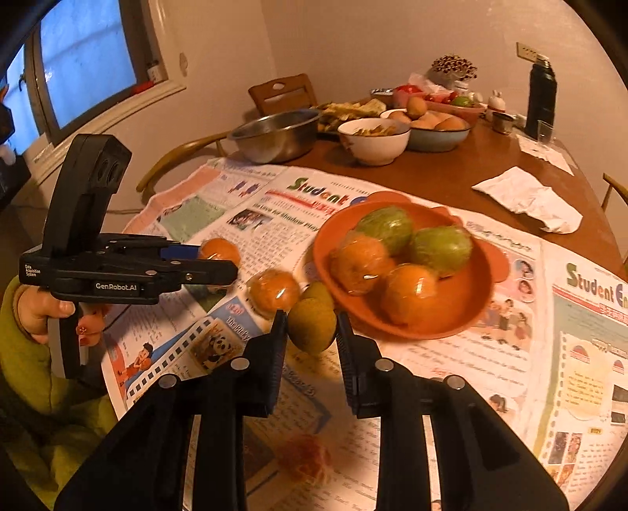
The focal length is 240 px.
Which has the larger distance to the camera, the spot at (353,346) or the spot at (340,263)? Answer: the spot at (340,263)
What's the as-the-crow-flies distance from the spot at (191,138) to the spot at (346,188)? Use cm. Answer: 100.1 cm
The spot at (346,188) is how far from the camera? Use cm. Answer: 29.9 cm
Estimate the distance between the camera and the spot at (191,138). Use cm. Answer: 93.3 cm
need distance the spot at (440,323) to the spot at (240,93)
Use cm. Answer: 136.7 cm
